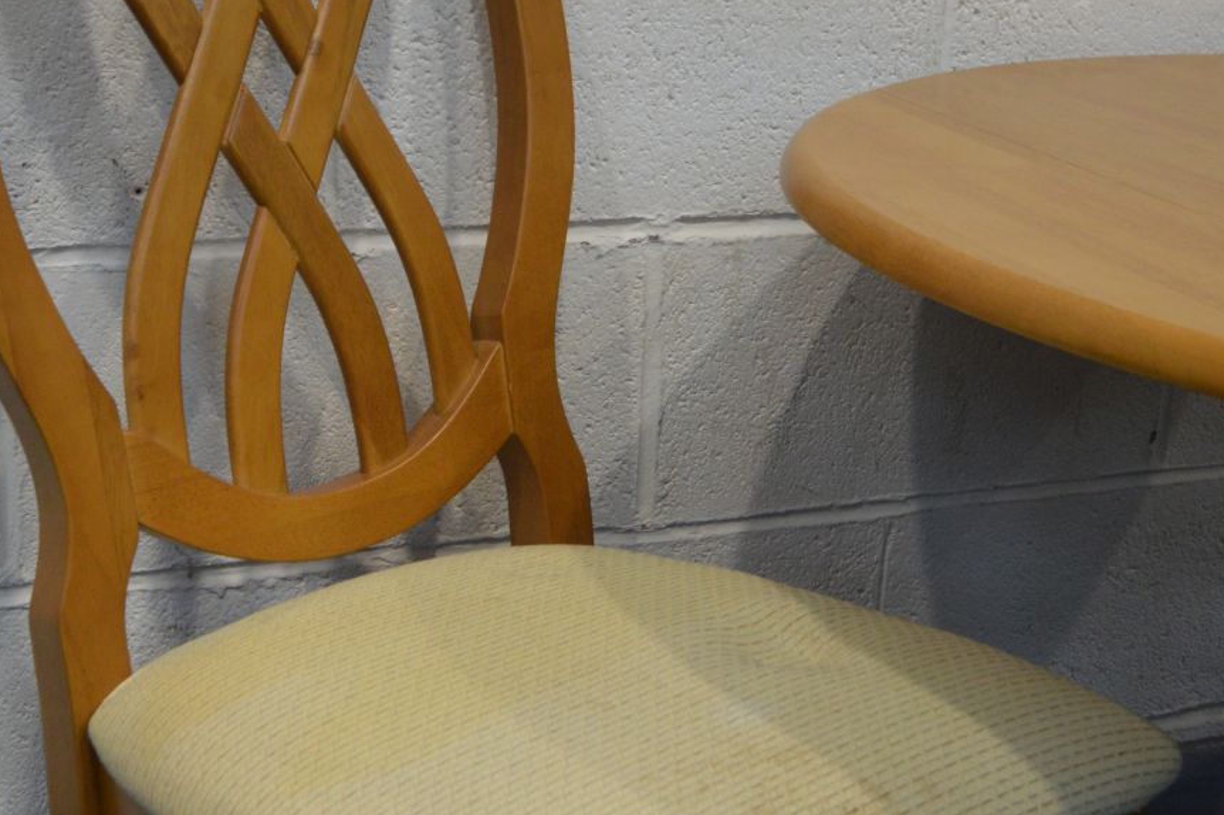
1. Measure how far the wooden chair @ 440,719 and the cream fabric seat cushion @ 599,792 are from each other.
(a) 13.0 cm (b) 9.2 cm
(b)
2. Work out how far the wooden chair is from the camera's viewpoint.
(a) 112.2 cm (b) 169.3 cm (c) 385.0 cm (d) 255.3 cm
(a)
